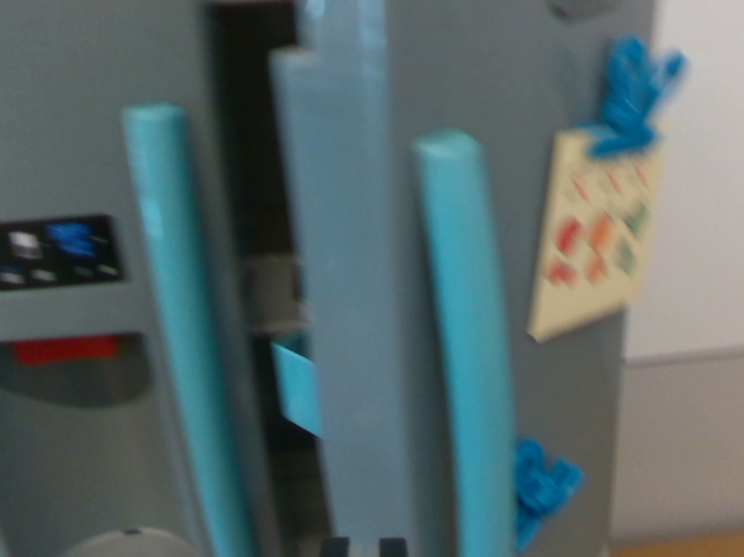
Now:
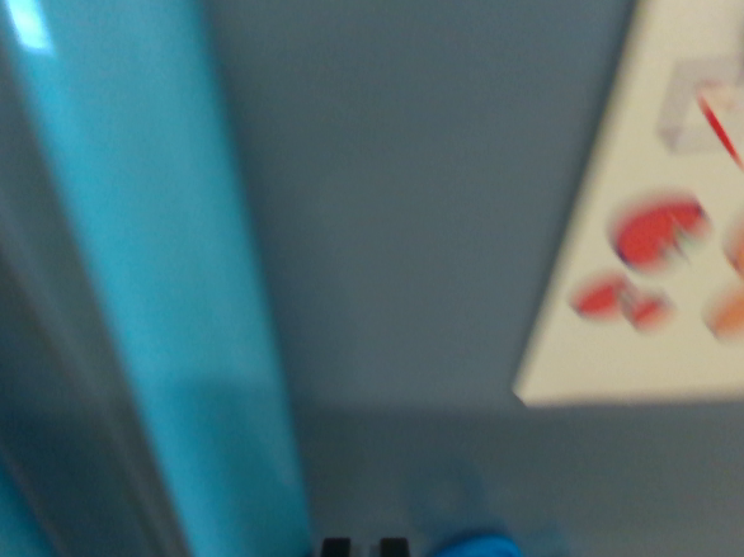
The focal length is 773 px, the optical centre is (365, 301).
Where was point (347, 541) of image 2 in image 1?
on the gripper
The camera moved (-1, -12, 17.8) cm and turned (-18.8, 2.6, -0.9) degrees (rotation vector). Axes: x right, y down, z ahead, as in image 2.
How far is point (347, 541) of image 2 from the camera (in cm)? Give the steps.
Match in image 1: it moves with the camera, so can't triangulate
Depth by eye ≈ 14.5 cm
